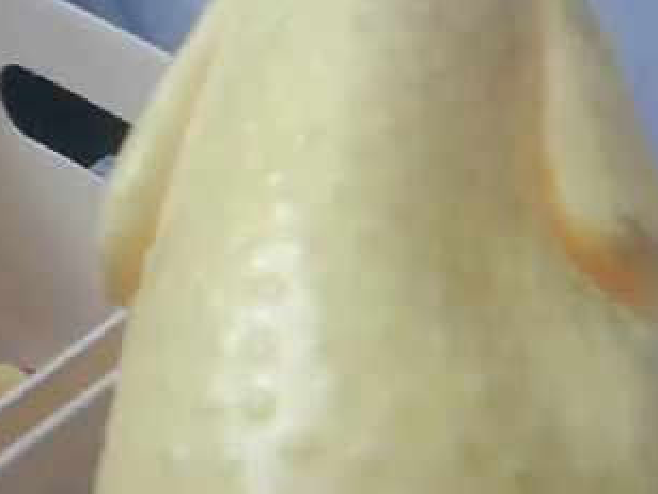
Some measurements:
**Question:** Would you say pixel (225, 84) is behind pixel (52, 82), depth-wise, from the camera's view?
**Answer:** no

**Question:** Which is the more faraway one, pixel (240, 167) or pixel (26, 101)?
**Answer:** pixel (26, 101)

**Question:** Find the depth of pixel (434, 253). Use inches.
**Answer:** about 3.6 inches

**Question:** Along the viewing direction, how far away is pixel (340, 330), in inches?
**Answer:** about 3.3 inches

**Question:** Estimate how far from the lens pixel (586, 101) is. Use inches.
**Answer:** about 4.5 inches

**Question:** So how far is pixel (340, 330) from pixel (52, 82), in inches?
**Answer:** about 10.4 inches

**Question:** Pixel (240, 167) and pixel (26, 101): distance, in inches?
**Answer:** about 10.1 inches

